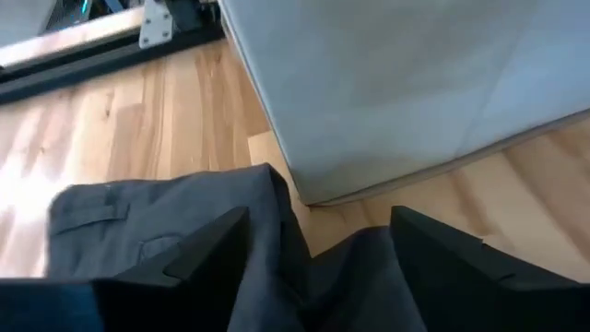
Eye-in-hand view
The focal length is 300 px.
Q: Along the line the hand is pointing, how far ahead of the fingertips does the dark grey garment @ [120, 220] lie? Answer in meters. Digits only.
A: 0.103
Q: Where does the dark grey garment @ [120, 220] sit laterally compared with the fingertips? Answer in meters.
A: left by 0.146
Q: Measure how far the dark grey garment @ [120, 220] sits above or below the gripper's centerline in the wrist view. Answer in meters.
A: down by 0.060
